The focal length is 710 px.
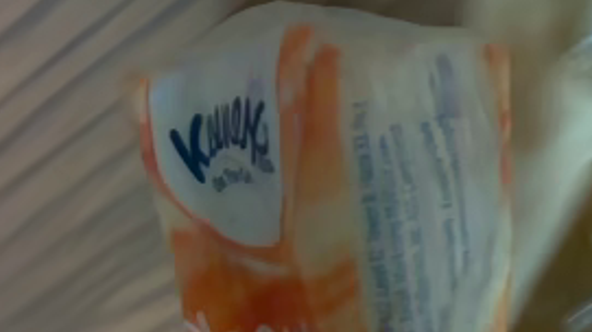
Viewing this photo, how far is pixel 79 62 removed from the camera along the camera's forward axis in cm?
16.8

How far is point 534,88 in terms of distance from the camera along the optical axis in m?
0.154

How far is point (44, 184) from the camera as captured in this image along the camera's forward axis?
0.178 metres

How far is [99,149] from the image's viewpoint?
17.4cm

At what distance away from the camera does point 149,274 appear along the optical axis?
0.183 m

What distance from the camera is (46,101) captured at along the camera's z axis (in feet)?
0.564

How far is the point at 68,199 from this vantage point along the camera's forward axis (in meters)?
0.179

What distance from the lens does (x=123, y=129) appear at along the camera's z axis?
6.78 inches
